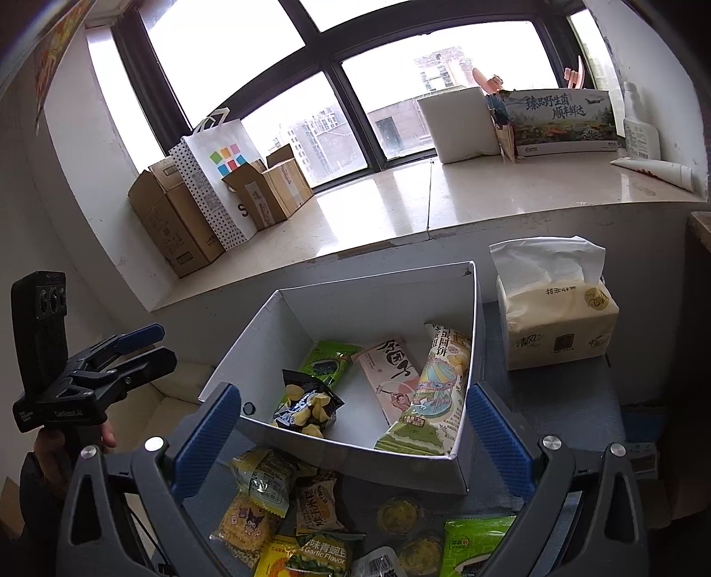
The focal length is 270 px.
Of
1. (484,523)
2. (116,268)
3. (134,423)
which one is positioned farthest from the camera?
(134,423)

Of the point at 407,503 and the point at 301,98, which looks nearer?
the point at 407,503

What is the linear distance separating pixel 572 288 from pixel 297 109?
0.95m

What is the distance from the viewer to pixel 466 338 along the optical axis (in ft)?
0.96

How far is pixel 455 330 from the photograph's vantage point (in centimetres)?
30.0

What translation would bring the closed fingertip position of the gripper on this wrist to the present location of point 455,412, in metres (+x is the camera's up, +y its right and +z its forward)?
(-0.050, 0.085, 0.072)

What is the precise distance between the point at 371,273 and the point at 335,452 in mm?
277

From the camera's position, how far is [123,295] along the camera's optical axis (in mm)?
756

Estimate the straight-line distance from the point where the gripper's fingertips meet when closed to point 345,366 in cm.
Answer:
25.5

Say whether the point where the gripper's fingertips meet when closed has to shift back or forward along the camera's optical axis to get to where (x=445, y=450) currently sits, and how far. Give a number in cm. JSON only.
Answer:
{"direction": "forward", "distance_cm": 5.3}

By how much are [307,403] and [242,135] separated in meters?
0.93

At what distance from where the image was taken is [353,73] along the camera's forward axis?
62.6 cm

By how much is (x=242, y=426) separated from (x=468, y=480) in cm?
23.3

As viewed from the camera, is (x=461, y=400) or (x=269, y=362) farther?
(x=269, y=362)

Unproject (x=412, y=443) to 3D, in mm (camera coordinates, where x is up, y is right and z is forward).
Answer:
(-105, 48, 189)

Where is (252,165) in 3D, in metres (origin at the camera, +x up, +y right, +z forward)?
(0.392, -0.271, 0.649)

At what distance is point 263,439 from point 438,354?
0.21 metres

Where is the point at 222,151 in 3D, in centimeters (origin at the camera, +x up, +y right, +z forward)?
(50.5, -41.1, 70.9)

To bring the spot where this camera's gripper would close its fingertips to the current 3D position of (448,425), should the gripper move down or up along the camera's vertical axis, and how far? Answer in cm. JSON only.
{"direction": "down", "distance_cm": 5.7}

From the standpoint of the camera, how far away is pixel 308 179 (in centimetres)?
92.6

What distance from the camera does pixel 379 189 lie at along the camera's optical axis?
60.8cm

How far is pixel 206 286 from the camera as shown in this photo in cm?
61.0

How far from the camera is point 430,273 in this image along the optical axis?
29.4 cm

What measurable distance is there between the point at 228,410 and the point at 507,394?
0.28 metres

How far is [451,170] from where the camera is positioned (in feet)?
1.75

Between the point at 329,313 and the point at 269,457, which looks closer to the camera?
the point at 269,457

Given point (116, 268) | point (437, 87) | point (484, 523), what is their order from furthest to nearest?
point (116, 268) → point (437, 87) → point (484, 523)
